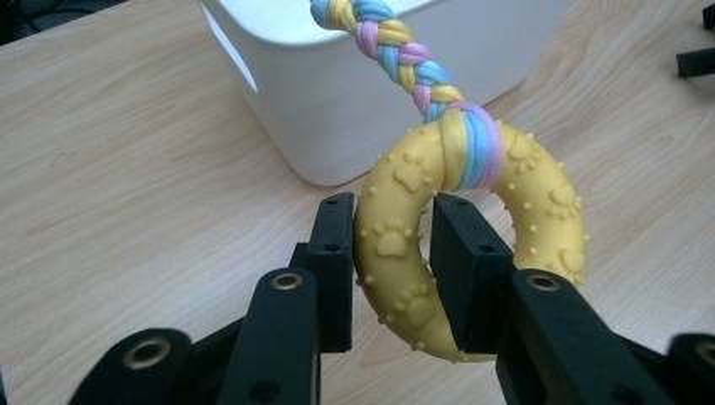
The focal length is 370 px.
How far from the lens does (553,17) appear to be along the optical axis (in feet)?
0.873

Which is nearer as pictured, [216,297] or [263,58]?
[263,58]

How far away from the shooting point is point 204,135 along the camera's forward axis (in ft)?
1.057

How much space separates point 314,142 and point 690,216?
300 mm

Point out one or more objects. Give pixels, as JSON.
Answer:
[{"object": "yellow ring toy", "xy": [393, 243]}]

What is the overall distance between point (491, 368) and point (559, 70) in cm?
29.2

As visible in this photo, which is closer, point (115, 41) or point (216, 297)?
point (216, 297)

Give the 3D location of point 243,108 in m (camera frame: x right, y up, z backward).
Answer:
(-0.103, 0.086, -0.336)

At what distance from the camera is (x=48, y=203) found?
291mm

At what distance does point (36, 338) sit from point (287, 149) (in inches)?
8.35

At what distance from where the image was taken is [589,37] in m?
0.380

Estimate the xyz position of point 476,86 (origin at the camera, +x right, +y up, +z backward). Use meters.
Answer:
(0.095, 0.090, -0.286)

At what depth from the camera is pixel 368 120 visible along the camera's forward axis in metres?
0.234

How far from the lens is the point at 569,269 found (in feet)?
0.284

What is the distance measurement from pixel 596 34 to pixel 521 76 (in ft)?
0.446

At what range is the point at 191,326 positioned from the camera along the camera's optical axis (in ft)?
0.817

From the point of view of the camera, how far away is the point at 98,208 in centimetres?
28.9

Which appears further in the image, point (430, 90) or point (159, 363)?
point (430, 90)
